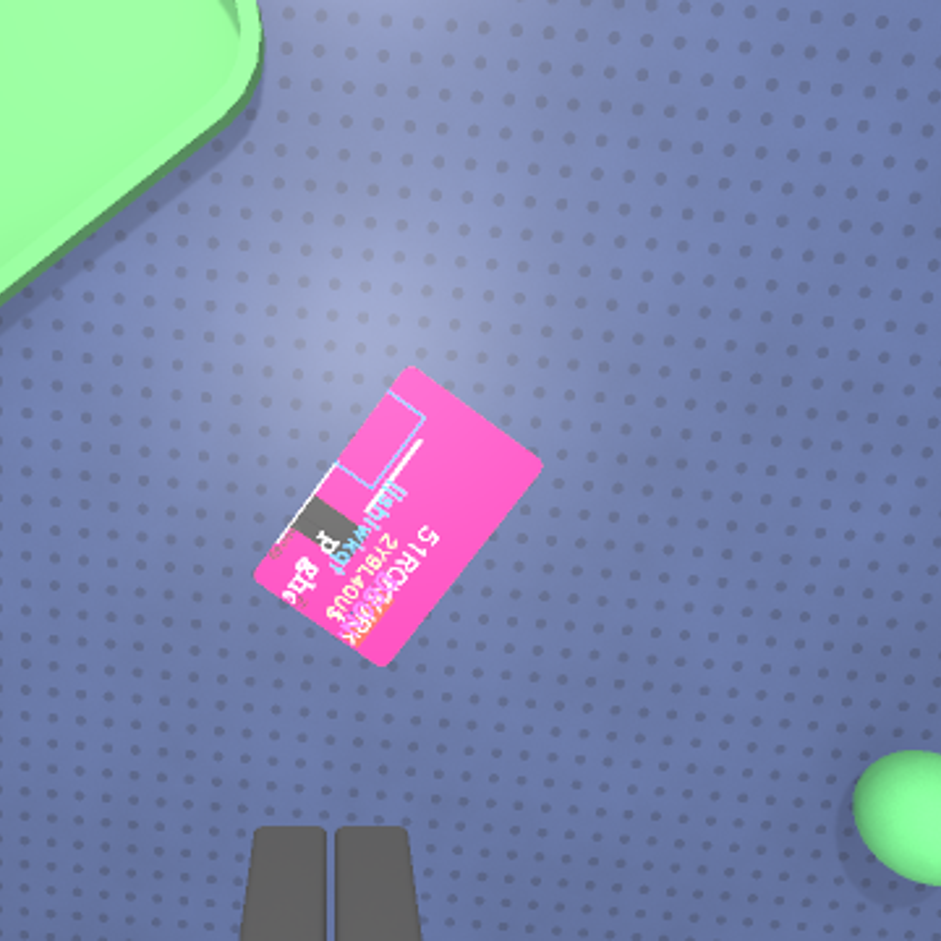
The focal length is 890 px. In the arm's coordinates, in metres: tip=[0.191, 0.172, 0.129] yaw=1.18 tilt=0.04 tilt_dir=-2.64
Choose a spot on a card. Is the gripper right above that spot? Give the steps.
Card: at (398, 516)
Going straight down, the gripper lands at: (349, 500)
Error right in the image ≈ 0.015 m
Error up in the image ≈ -0.005 m
Image right, in the arm's axes = (cos(yaw), sin(yaw)) = (cos(1.18), sin(1.18)) = (0.381, 0.925)
Image up, in the arm's axes = (-sin(yaw), cos(yaw)) = (-0.925, 0.381)
Move = error right · image right + error up · image up = 0.015 · (0.381, 0.925) + (-0.005) · (-0.925, 0.381) = (0.010, 0.012) m
New position = tip + move = (0.191, 0.172) + (0.010, 0.012) = (0.201, 0.184) m
Distance to move = √(0.010² + 0.012²) = 0.016 m
Lined up (within 0.02 m)? 0.016 < 0.02, so yes
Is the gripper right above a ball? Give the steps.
Ball: at (929, 816)
Going straight down, the gripper lands at: (349, 500)
Error right in the image ≈ 0.173 m
Error up in the image ≈ -0.087 m
Image right, in the arm's axes = (cos(yaw), sin(yaw)) = (cos(1.18), sin(1.18)) = (0.381, 0.925)
Image up, in the arm's axes = (-sin(yaw), cos(yaw)) = (-0.925, 0.381)
Move = error right · image right + error up · image up = 0.173 · (0.381, 0.925) + (-0.087) · (-0.925, 0.381) = (0.146, 0.127) m
New position = tip + move = (0.191, 0.172) + (0.146, 0.127) = (0.337, 0.299) m
Distance to move = √(0.146² + 0.127²) = 0.194 m
Lined up (within 0.02 m)? 0.194 ≥ 0.02, so no
